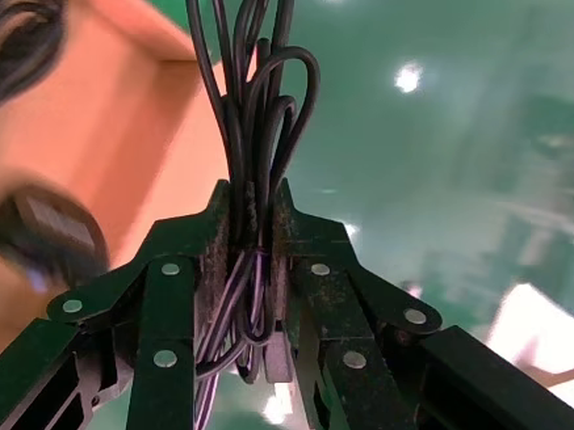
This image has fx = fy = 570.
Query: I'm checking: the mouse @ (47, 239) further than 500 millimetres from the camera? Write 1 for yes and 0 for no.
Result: 0
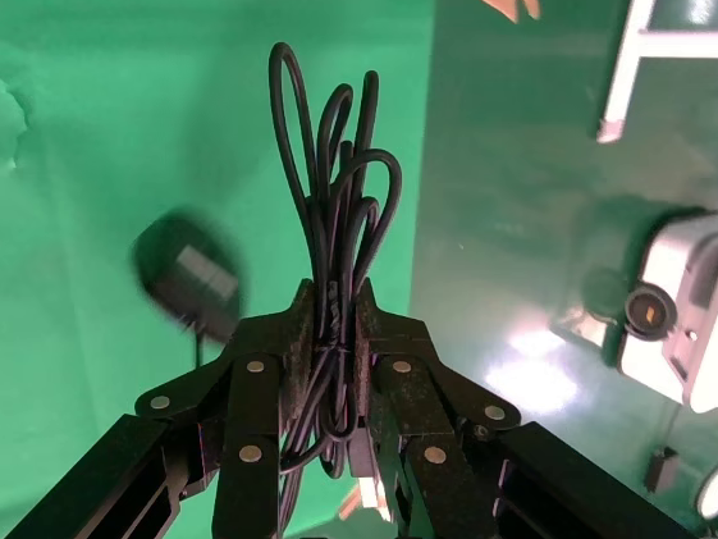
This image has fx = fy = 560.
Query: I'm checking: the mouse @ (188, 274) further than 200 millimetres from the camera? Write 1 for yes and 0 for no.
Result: 1
